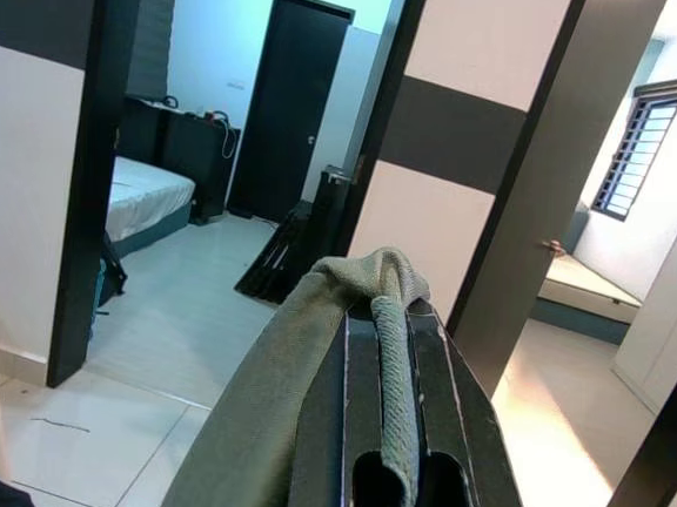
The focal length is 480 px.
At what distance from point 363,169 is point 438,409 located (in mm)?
1191

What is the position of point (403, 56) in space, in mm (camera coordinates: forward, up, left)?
(1146, 479, -158)

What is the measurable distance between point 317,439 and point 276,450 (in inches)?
0.72

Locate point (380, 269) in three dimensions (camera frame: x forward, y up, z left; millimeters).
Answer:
(106, -3, -9)

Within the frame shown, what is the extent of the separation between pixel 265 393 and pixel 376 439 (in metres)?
0.036

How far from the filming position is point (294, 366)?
0.322ft

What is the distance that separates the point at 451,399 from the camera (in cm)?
7.3

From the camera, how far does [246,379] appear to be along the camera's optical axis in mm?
103

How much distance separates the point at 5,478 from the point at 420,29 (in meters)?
1.144

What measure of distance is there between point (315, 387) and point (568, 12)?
130.4 cm

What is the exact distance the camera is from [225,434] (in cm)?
9.3

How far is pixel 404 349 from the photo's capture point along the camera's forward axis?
8.1 centimetres

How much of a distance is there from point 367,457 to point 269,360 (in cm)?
4.3

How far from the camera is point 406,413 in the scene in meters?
0.069

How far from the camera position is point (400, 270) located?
10.4 cm

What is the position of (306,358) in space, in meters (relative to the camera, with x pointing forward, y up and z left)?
(0.099, -0.022, 0.007)

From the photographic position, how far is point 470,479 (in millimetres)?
61

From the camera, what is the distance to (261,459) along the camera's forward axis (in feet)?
0.269
